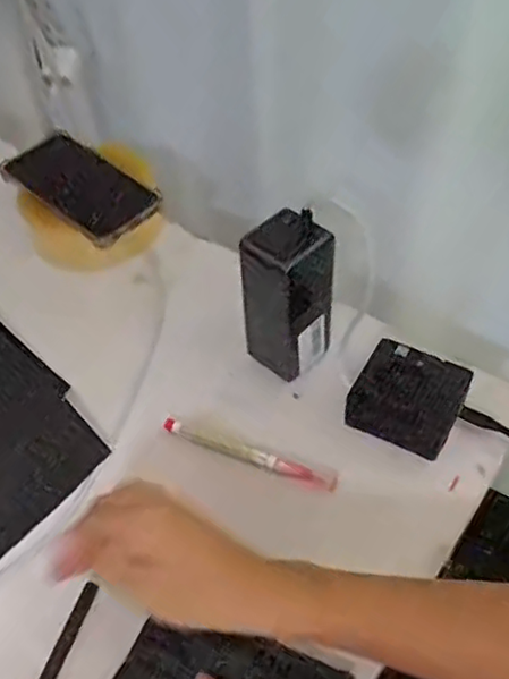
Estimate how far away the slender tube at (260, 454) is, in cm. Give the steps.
Opposite edges: (162, 423), (336, 485)
Physical size ≈ 13.8 cm
Size in the image = √((336 - 162)² + (485 - 423)²) = 185 px
Focal length ≈ 710 px
Depth = focal length · physical size / size in the image = 710 · 13.8 / 185 = 53.0 cm
